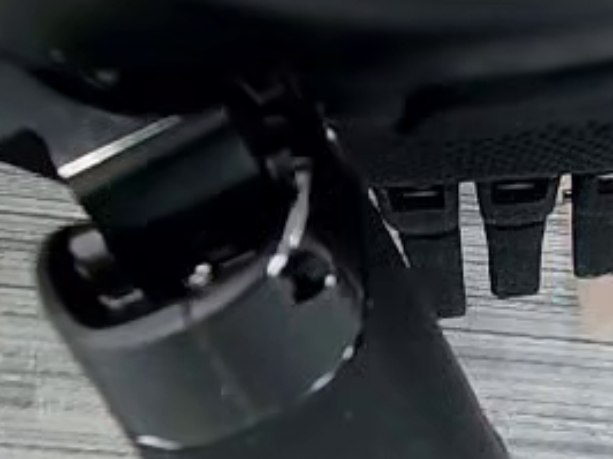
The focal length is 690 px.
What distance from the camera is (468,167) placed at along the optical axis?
74mm

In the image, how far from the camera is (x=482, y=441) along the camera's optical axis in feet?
0.250

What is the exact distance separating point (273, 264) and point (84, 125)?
1.7 cm

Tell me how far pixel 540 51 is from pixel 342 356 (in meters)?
0.030

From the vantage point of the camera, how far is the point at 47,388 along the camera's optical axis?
20.75 inches

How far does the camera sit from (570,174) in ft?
0.248

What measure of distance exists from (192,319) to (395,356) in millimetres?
19

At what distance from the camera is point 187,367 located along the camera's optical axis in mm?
59

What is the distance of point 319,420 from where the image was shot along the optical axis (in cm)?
6.3

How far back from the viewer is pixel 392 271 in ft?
0.220

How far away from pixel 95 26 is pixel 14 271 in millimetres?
542

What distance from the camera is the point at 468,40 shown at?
5.6cm

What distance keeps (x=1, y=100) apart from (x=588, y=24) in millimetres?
44

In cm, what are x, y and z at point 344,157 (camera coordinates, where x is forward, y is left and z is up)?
(6.7, -0.4, 0.6)

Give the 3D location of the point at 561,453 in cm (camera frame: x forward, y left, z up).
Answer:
(48.2, -18.9, -16.5)

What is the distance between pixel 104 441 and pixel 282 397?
489 mm

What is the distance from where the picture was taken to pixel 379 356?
6.4cm

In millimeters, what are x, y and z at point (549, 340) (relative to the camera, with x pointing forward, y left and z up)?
(511, -186, -82)
